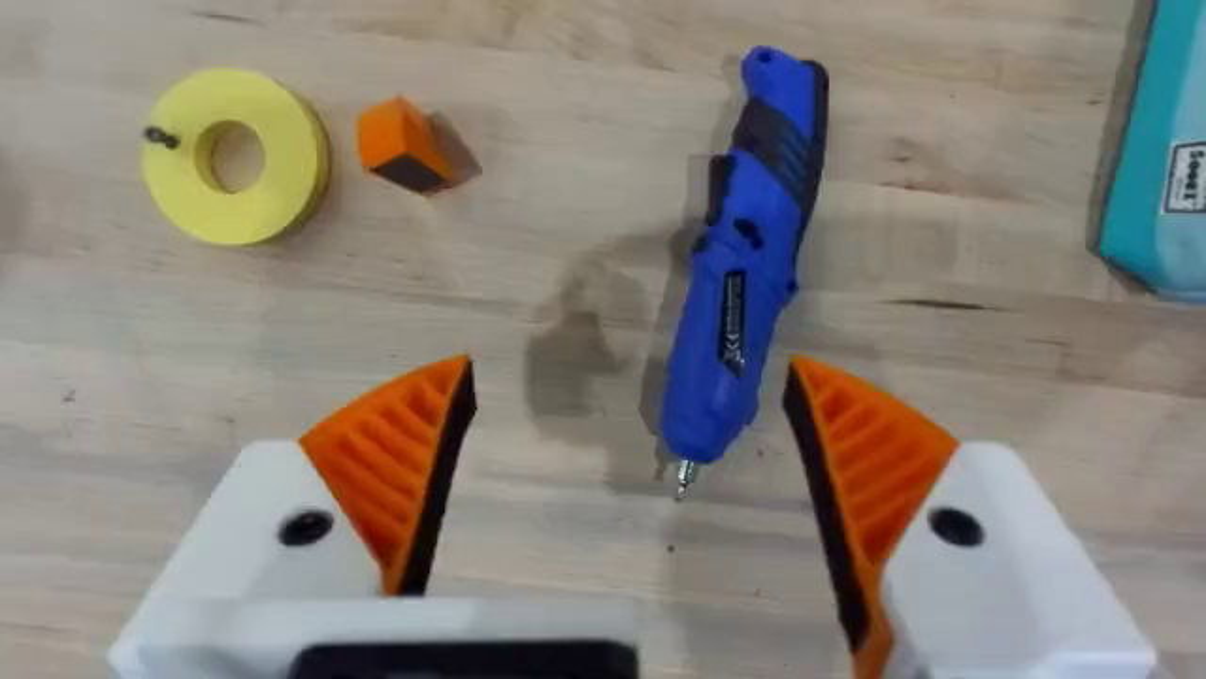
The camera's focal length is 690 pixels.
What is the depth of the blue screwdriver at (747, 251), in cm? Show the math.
Physical size ~ 20.0 cm
Endpoints: (703, 463), (789, 56)
Apparent size = sqrt((789 - 703)**2 + (463 - 56)**2) = 416 px
Depth = focal length * physical size / apparent size = 690 * 20.0 / 416 = 33.2 cm
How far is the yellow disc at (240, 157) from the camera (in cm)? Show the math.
Physical size ~ 9.1 cm
Endpoints: (144, 157), (326, 157)
Apparent size = 326 - 144 = 182 px
Depth = focal length * physical size / apparent size = 690 * 9.1 / 182 = 34.5 cm
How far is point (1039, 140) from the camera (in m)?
0.366
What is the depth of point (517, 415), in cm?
37.6
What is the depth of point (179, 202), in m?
0.350
